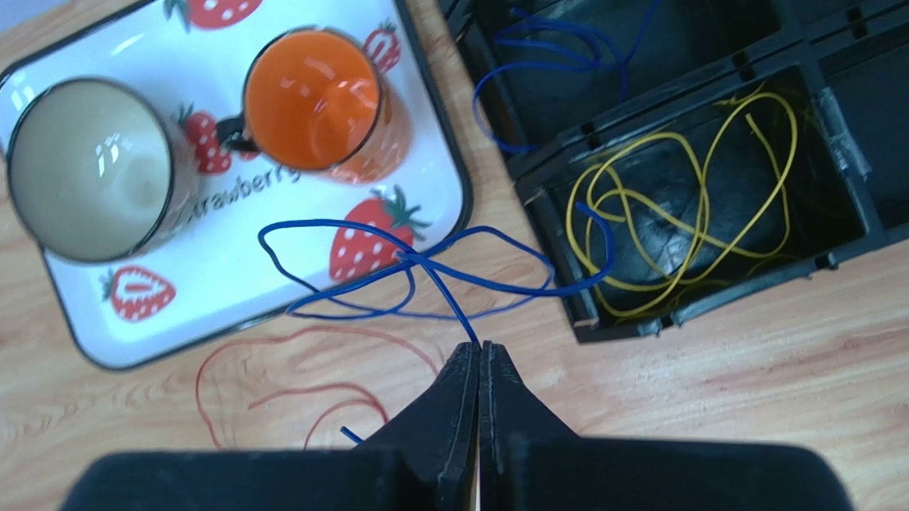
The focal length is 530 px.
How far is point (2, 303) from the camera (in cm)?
46.1
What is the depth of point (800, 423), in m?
0.378
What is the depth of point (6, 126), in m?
0.437
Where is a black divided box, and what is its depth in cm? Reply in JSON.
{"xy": [883, 68], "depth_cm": 35.4}
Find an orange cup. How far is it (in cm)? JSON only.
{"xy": [325, 120], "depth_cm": 38.5}
